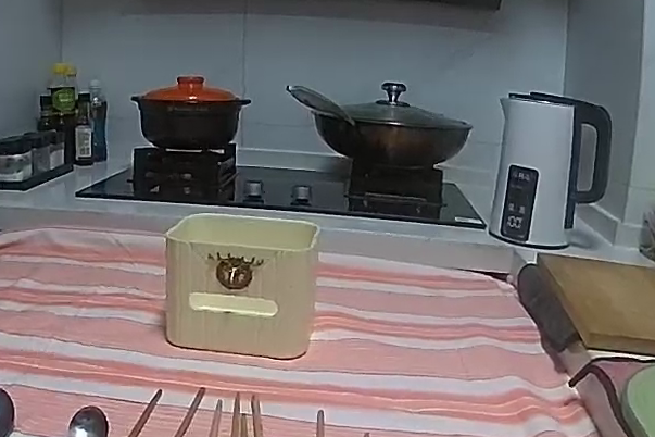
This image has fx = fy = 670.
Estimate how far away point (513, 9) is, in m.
1.388
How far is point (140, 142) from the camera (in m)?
1.670
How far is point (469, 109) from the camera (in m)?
1.491
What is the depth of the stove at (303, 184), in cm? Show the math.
Real span ~ 70.2 cm
Endpoints: (130, 169), (466, 198)
Span in the image = sqrt((466 - 130)**2 + (198 - 169)**2) = 337 px
Depth = focal length * real span / span in the image = 670 * 70.2 / 337 = 139.6 cm
